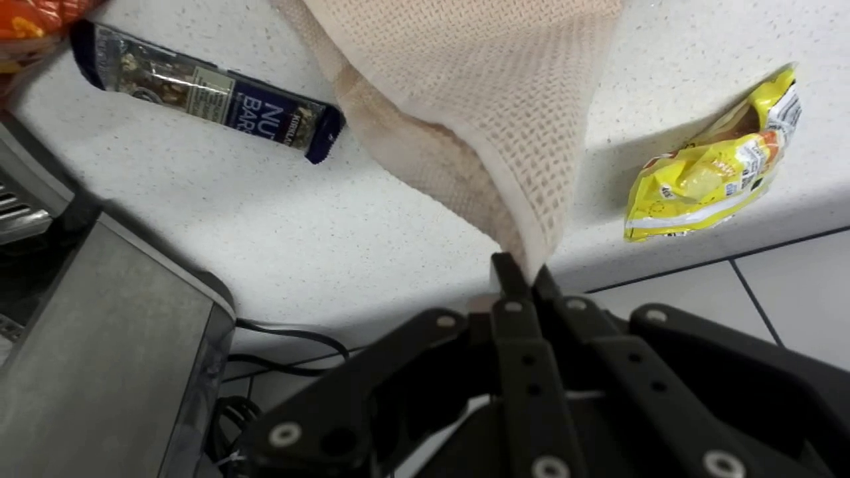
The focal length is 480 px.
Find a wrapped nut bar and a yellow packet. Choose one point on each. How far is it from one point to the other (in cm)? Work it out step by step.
Wrapped nut bar: at (213, 96), depth ≈ 30.6 cm
Yellow packet: at (718, 165), depth ≈ 32.2 cm
Offset across the image ≈ 33.0 cm
Depth offset = 32.2 - 30.6 = 1.6 cm
Total distance = √(offset across the image² + depth offset²) = √(33.0² + 1.6²) = 33.0 cm
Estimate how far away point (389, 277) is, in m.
0.508
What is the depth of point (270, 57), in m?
0.308
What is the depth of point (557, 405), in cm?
8.2
